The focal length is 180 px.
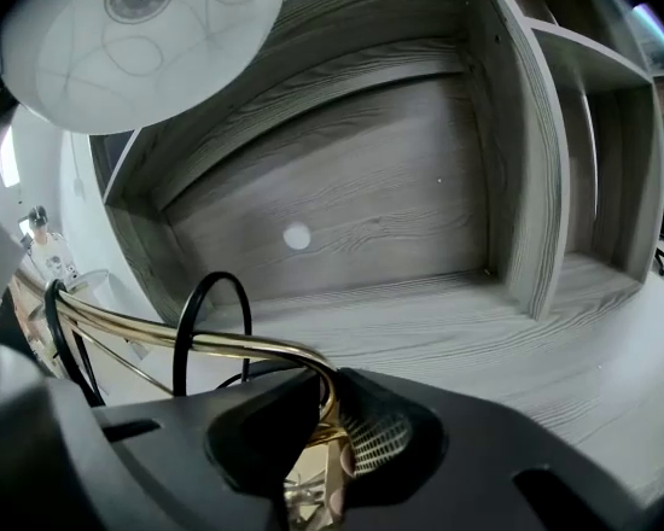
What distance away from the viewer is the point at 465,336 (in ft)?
0.495

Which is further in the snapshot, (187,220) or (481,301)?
(187,220)

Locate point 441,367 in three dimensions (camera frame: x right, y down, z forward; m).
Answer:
(0.096, 0.086, 0.131)

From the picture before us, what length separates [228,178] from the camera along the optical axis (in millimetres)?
275

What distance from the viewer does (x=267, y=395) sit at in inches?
2.46

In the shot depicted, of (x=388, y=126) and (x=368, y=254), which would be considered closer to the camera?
(x=388, y=126)

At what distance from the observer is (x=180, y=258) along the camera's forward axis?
35.7 cm

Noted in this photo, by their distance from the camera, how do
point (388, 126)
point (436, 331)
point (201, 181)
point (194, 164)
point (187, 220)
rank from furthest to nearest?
point (187, 220)
point (201, 181)
point (194, 164)
point (388, 126)
point (436, 331)

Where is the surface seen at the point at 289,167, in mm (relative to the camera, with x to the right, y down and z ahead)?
(-62, -147, 253)

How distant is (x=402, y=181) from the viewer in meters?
0.228

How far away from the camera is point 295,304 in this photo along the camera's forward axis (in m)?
0.315

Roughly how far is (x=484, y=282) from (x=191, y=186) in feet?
1.706

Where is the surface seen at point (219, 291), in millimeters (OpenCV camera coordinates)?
(-273, 60, 395)

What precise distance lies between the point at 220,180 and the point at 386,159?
273mm

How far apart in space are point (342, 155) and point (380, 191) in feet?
0.235

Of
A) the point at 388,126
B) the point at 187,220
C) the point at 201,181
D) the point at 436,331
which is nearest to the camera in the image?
the point at 436,331

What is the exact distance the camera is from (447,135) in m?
0.187

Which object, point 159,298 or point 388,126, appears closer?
point 388,126

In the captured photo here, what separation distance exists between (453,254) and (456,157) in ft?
0.439

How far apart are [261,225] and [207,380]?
25.7 cm

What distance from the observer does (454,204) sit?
8.67 inches

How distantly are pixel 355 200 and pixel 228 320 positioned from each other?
32.9 centimetres

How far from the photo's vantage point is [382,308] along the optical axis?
235mm
